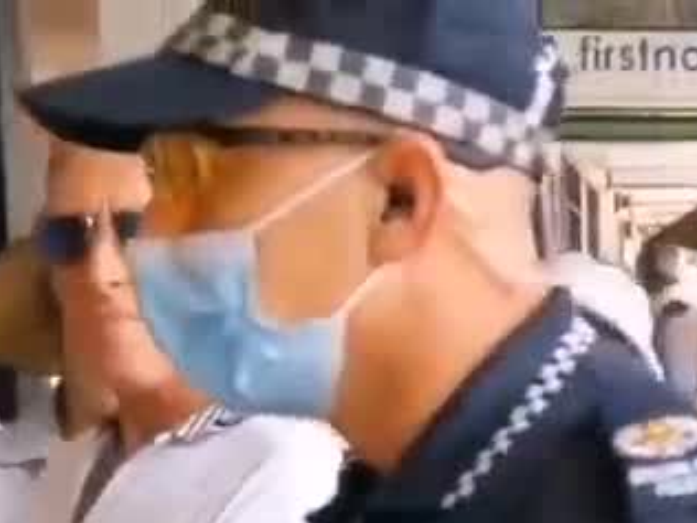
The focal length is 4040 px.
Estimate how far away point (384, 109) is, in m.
2.227
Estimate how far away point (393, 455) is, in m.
2.244
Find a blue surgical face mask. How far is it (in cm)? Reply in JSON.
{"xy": [237, 323], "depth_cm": 228.6}
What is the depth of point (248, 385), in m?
2.294
